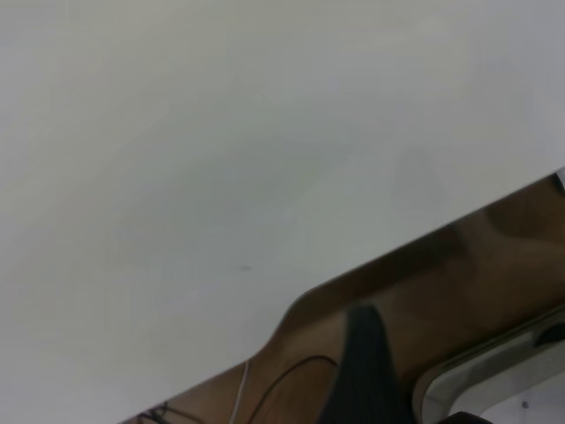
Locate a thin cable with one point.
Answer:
(289,371)

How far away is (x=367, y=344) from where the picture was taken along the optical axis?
0.105 metres

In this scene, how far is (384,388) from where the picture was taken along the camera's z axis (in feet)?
0.297

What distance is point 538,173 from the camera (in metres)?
0.470
